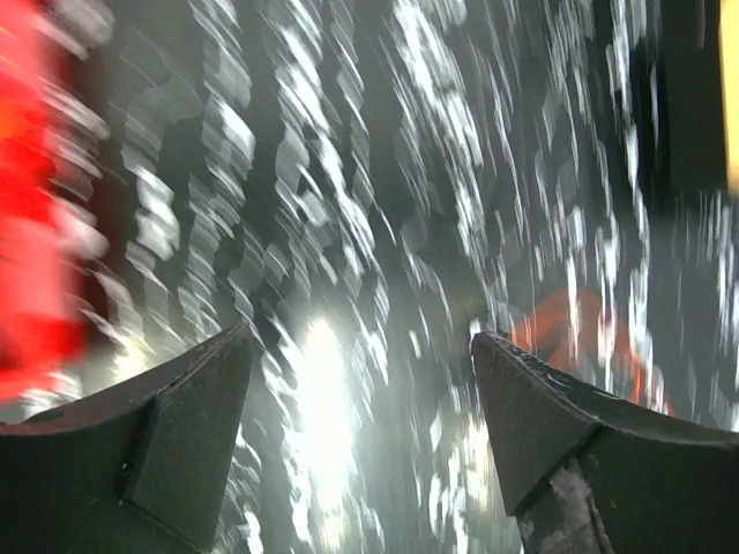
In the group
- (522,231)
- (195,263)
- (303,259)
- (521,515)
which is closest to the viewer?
(521,515)

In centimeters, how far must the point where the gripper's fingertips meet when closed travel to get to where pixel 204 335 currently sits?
19.5

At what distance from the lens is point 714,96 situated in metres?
0.38

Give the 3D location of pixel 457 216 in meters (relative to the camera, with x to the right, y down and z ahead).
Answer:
(0.071, -0.053, 0.369)

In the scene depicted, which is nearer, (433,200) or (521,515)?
(521,515)

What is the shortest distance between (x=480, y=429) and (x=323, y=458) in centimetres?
13.0

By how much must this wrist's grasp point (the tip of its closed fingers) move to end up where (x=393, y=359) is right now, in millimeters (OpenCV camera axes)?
(19, 41, 198)

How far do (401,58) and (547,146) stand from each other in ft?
0.49

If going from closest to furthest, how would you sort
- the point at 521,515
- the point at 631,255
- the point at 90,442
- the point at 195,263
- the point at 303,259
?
the point at 90,442
the point at 521,515
the point at 195,263
the point at 303,259
the point at 631,255

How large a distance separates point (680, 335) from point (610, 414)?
441mm

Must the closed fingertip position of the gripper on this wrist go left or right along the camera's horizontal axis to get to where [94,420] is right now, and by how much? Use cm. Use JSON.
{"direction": "left", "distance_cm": 4.1}

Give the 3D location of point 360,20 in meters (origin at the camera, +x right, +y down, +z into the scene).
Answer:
(-0.008, -0.206, 0.353)

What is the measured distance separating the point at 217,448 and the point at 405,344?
0.24 meters

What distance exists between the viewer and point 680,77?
1.316 feet

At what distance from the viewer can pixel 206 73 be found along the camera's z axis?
1.038 ft

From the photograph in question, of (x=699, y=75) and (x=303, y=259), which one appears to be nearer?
(x=303, y=259)

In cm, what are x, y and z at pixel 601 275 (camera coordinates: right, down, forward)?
(21.0, -0.5, 40.9)

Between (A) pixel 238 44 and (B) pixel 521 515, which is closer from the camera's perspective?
(B) pixel 521 515

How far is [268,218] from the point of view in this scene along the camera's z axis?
324 millimetres

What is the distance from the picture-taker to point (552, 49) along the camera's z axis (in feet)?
1.33

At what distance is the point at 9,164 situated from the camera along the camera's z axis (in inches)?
10.69

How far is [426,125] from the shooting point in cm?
36.5

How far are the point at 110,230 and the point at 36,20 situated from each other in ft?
0.46

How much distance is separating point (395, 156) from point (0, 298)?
27.9 centimetres

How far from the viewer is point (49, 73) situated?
0.944ft

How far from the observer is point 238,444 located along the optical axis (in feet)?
1.02

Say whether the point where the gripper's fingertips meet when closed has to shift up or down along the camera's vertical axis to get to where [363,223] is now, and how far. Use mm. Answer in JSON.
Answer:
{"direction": "up", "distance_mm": 64}
